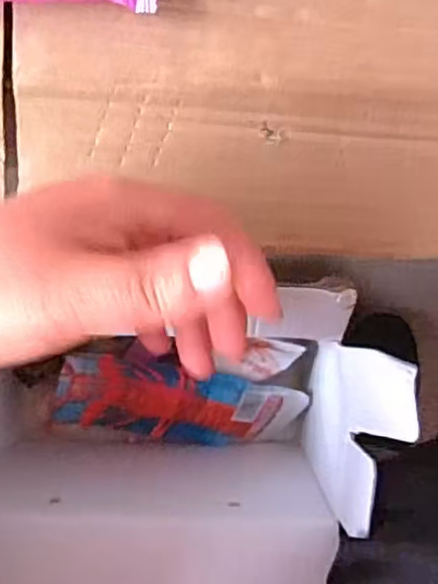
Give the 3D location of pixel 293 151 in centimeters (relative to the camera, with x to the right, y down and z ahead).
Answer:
(3.6, -6.8, 30.9)

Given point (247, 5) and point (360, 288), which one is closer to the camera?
point (247, 5)

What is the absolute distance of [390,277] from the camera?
72.7 cm

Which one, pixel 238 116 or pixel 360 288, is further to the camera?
pixel 360 288

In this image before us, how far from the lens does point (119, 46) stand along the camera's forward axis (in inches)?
11.18

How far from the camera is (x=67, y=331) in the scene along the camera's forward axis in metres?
0.197

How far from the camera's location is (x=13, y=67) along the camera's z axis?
283mm

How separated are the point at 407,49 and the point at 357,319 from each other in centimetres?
47.2

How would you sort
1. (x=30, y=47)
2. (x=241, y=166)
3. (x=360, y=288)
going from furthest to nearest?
(x=360, y=288) → (x=241, y=166) → (x=30, y=47)

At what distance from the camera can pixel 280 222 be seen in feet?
1.056

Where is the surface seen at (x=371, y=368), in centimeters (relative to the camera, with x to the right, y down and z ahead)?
(9.6, 4.7, 40.4)

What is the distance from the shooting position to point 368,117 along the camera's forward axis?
0.304 meters

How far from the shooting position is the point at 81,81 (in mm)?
287

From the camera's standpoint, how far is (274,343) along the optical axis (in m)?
0.518

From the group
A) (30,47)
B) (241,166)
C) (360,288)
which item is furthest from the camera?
(360,288)

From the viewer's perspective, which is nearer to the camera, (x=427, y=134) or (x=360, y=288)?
(x=427, y=134)

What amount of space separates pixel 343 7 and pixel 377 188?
0.087m

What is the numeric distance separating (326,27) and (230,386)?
0.322 m

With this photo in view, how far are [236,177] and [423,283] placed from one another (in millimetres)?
474

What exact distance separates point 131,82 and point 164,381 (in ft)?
0.953

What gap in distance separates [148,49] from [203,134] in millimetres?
45

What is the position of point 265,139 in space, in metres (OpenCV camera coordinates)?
(0.022, -0.073, 0.306)

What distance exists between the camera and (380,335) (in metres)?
0.738
